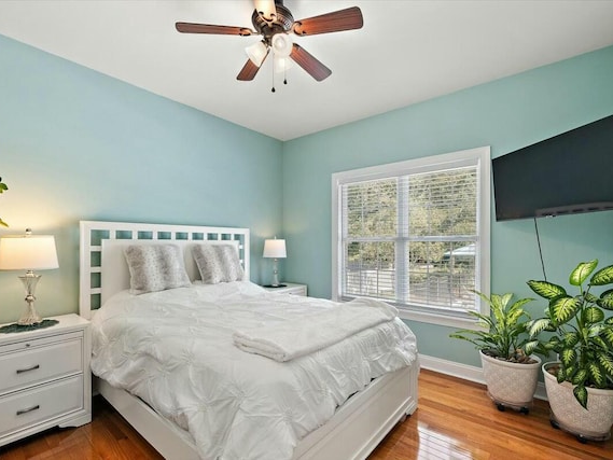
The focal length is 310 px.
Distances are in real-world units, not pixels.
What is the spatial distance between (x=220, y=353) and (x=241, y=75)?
73.6 inches

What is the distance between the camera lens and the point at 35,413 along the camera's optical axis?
2.04 m

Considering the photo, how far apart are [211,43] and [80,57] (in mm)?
1140

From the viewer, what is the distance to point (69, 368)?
85.6 inches

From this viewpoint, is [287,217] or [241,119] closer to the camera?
[241,119]

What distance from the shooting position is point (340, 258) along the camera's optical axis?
12.8 ft

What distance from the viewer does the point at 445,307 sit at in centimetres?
305

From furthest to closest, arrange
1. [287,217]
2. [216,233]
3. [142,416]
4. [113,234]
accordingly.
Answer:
[287,217], [216,233], [113,234], [142,416]

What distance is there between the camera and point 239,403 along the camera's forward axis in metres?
1.26

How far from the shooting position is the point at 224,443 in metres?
1.24

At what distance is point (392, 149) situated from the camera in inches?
135

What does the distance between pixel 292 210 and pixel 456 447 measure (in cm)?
321

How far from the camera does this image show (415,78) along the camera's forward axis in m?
2.76

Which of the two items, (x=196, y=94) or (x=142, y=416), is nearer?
(x=142, y=416)

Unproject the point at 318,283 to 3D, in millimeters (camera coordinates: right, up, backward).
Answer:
(161, -706, -4083)

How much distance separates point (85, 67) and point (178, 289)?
204 cm

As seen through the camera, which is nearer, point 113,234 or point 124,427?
point 124,427

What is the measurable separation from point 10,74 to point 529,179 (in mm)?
3954

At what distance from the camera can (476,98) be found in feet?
9.42

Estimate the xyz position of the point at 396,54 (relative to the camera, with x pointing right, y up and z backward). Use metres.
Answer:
(0.71, 1.37, -2.41)

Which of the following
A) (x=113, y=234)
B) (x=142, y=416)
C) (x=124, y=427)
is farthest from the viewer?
(x=113, y=234)

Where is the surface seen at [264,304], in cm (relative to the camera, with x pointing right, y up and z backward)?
(-34, -61, -257)

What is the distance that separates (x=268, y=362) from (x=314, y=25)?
1.81 meters
